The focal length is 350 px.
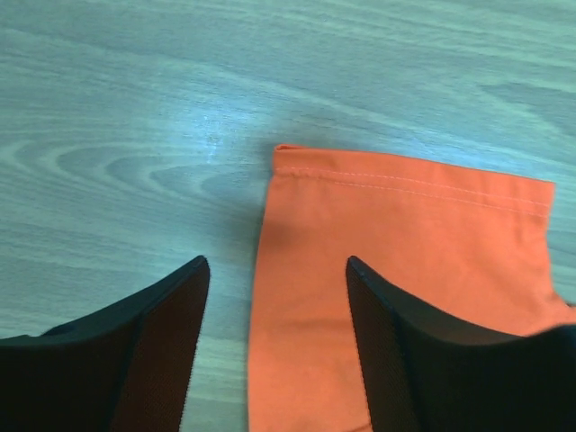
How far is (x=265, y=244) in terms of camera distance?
198 millimetres

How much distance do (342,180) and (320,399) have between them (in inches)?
5.36

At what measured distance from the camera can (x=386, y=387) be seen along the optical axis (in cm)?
9.1

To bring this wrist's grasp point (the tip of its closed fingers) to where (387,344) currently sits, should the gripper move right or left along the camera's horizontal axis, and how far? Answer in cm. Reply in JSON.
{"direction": "right", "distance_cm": 3.1}

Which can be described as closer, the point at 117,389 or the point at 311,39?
the point at 117,389

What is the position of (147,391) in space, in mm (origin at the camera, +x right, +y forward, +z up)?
(-36, 87, -43)

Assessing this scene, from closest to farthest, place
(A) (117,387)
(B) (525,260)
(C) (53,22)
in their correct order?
(A) (117,387) → (C) (53,22) → (B) (525,260)

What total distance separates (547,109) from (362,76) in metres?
0.103

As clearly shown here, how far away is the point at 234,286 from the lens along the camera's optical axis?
0.202 meters

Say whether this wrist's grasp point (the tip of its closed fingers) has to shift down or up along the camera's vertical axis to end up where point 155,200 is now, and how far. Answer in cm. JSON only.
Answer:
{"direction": "up", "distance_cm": 3.0}

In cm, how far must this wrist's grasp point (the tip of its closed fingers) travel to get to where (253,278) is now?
5.6

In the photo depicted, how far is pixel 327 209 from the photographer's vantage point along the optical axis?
0.641ft

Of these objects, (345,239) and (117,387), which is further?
(345,239)

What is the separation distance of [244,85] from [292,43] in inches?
1.27

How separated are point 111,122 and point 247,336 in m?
0.140

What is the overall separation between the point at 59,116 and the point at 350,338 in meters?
0.202

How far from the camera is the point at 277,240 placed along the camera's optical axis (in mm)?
198

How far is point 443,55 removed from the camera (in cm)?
18.2

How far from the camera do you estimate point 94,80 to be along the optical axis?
0.179 meters

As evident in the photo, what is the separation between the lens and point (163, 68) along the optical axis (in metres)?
0.179

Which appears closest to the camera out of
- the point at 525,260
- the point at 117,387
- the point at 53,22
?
the point at 117,387

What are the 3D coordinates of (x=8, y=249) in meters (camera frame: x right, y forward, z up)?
(-0.157, 0.194, -0.016)

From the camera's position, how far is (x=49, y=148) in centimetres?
18.4

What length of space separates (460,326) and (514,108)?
6.39 inches

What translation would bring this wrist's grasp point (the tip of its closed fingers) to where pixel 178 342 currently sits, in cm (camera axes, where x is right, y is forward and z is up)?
(-2.9, -3.8, -2.0)

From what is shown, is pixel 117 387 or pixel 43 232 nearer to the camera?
pixel 117 387

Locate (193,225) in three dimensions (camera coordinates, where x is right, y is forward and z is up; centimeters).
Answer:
(-5.4, 19.4, -0.3)
